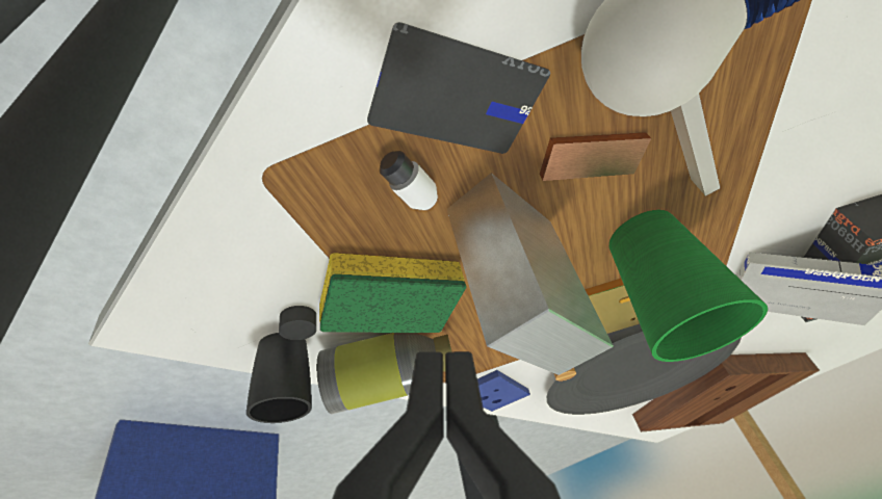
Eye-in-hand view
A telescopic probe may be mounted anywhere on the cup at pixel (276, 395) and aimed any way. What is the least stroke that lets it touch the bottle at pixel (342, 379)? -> 0.5 centimeters
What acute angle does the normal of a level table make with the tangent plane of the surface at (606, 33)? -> 10 deg
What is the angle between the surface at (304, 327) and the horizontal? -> 0 deg
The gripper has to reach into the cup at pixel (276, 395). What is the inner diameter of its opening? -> 4.2 centimeters
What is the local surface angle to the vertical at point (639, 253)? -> 7 deg
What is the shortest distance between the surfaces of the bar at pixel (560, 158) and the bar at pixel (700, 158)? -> 1.7 centimeters
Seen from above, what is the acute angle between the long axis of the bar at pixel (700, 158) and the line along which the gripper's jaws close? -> 56 deg
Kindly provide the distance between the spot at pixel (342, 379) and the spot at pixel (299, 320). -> 6.3 centimeters
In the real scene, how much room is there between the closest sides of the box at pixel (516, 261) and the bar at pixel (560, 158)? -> 1.9 centimeters
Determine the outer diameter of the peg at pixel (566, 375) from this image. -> 1.9 centimeters
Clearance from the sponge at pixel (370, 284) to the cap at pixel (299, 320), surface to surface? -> 0.8 centimeters
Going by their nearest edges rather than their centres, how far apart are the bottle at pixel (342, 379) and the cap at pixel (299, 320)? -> 2.6 centimeters
